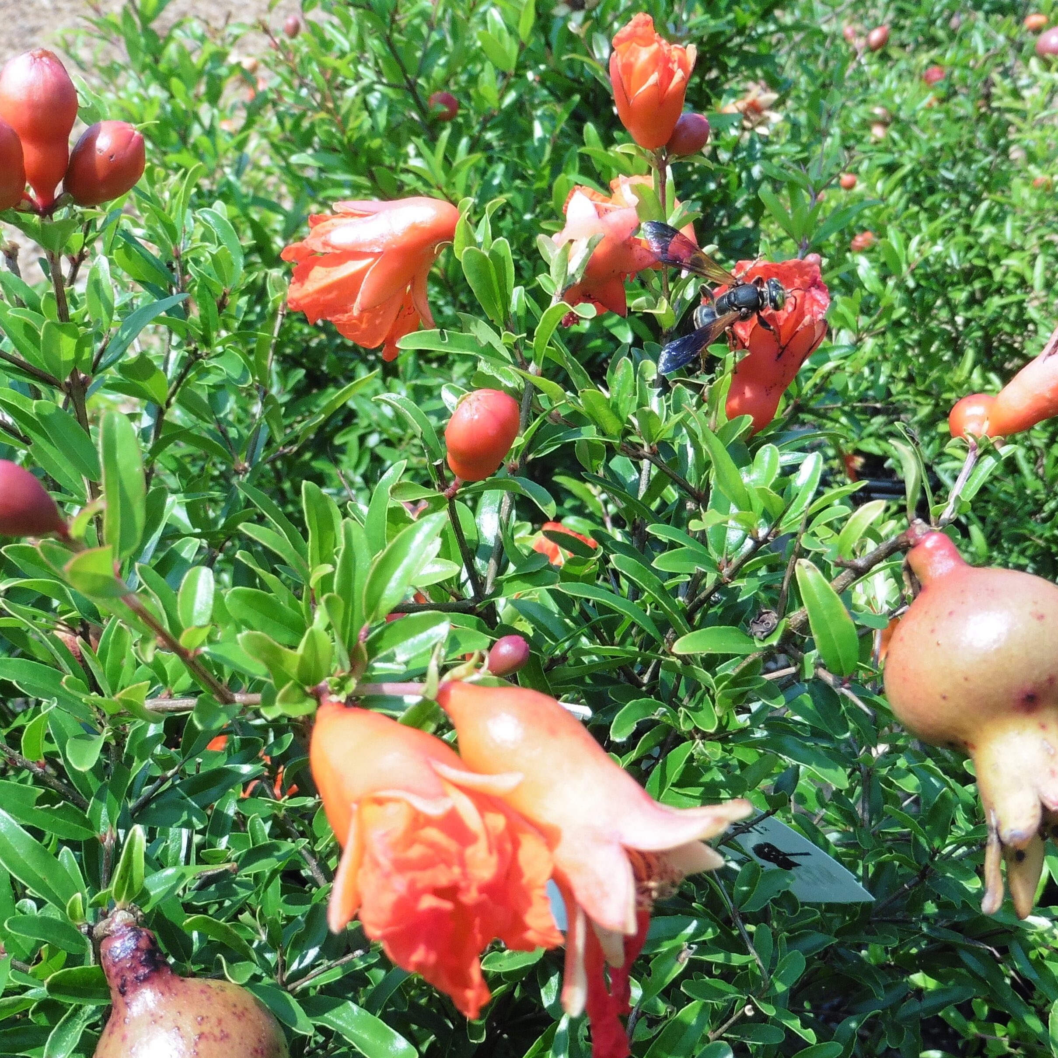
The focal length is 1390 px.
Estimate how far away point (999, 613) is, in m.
0.234
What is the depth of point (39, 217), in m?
0.292
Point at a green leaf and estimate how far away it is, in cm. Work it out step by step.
Location: (122, 485)
Endpoints: (117, 412), (125, 558)
Size in pixels = √((125 - 117)² + (558 - 412)²) = 146 px
Physical size ≈ 2.4 cm
Distance from the camera = focal length · physical size / size in pixels = 1390 · 2.4 / 146 = 22.8 cm
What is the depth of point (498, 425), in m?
0.265
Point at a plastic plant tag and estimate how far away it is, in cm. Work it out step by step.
Location: (801, 864)
Endpoints: (745, 829), (864, 902)
Size in pixels = √((864 - 745)² + (902 - 829)²) = 140 px
Physical size ≈ 3.0 cm
Distance from the camera = focal length · physical size / size in pixels = 1390 · 3.0 / 140 = 29.8 cm
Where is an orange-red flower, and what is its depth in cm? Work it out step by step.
Location: (583, 821)
Endpoints: (491, 688), (640, 929)
Size in pixels = √((640 - 491)² + (929 - 688)²) = 283 px
Physical size ≈ 4.4 cm
Distance from the camera = focal length · physical size / size in pixels = 1390 · 4.4 / 283 = 21.6 cm
